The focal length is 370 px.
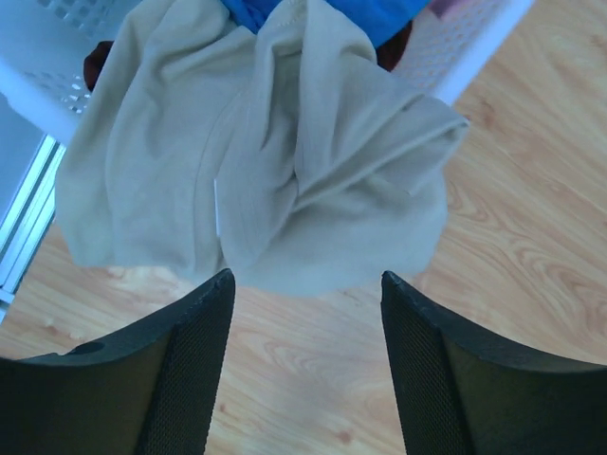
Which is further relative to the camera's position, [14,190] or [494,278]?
[494,278]

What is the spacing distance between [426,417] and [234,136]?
152 millimetres

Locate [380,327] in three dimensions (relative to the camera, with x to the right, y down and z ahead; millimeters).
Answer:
(70, 97, 368)

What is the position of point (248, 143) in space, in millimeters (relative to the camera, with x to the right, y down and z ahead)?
(-31, -44, 186)

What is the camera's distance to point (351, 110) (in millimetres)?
186

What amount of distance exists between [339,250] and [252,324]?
179mm

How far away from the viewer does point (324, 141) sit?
187mm

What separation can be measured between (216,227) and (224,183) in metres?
0.023

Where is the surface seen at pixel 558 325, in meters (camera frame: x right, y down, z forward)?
(0.261, 0.100, 0.385)

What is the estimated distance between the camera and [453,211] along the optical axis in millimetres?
354

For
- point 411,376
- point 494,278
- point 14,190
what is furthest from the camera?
point 494,278

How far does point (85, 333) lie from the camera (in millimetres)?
343

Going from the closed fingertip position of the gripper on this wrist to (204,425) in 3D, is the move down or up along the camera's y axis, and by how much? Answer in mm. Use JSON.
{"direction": "down", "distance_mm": 37}

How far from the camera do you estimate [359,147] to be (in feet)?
0.627

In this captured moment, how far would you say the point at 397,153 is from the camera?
189 mm

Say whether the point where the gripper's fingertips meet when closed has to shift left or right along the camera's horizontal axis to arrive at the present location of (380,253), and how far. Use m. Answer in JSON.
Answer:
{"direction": "right", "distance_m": 0.042}

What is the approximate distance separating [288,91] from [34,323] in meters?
0.324

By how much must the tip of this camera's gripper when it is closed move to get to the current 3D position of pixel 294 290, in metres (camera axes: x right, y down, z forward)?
(-0.008, 0.016, 0.074)

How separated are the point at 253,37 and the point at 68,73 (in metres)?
0.133

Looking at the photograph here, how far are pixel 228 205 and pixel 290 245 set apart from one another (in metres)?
0.042

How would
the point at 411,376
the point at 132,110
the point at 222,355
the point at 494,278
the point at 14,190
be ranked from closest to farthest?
the point at 411,376 → the point at 222,355 → the point at 132,110 → the point at 14,190 → the point at 494,278

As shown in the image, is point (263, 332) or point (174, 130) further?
point (263, 332)

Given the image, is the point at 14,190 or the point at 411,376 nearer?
the point at 411,376

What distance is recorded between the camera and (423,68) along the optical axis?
0.864 feet

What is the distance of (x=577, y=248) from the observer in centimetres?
37.2

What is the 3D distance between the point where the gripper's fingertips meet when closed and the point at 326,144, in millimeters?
75

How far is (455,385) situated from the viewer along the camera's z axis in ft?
0.244
